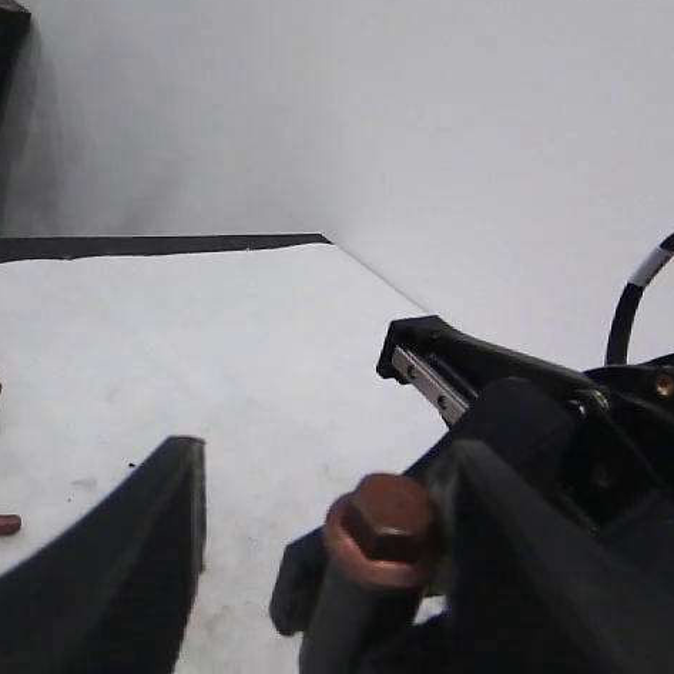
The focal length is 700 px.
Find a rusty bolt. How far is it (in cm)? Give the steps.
Pixel: (389, 516)
Endpoints: (344, 513), (432, 522)
Size in the image = sqrt((432 - 344)^2 + (522 - 513)^2) = 88 px
Real size ≈ 1.4 cm
Depth = focal length * real size / size in the image = 700 * 1.4 / 88 = 11.1 cm
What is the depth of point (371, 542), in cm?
10.9
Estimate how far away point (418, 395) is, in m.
0.646
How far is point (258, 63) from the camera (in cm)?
93.2
